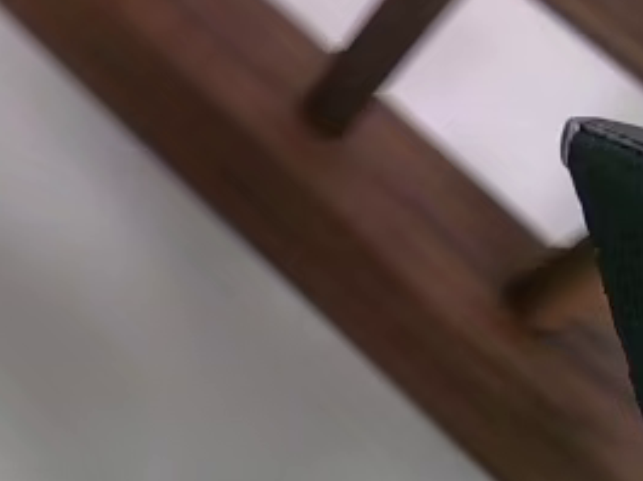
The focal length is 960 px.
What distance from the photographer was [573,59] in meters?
0.209

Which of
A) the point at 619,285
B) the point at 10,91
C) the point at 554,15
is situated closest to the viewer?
the point at 619,285

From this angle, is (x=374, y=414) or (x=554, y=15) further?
(x=554, y=15)

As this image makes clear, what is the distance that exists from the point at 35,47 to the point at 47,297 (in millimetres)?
45

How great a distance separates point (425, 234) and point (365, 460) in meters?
0.031

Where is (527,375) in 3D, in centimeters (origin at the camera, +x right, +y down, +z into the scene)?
(2.5, 1.6, 12.9)

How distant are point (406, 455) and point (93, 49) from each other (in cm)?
7.2

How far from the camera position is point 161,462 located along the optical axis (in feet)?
0.394

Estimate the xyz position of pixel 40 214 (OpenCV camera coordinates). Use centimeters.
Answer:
(-3.9, -0.3, 13.1)

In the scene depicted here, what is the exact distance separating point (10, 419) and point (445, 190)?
0.065 metres

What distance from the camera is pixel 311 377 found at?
0.454ft

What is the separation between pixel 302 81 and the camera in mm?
135

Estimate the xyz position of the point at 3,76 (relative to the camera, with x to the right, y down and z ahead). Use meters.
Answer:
(-0.049, -0.025, 0.141)

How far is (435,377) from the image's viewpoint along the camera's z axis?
13.6 centimetres

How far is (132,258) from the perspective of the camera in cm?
13.4

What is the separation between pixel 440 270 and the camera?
0.131m

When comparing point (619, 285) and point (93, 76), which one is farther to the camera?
point (93, 76)

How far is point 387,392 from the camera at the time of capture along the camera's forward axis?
143 millimetres

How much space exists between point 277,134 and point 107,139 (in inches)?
1.18

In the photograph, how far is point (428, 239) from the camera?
0.133m

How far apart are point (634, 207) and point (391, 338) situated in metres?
0.048

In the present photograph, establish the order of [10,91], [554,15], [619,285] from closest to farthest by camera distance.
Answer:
[619,285]
[10,91]
[554,15]
